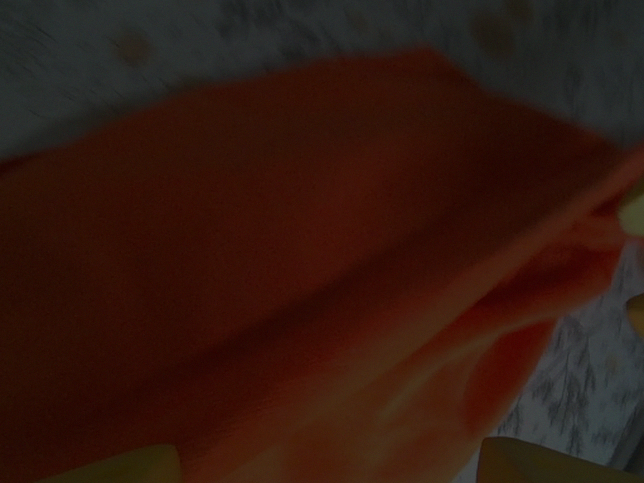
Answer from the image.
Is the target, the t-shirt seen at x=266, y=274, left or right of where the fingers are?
left
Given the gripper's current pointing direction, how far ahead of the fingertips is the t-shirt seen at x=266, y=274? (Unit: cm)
10.7 cm
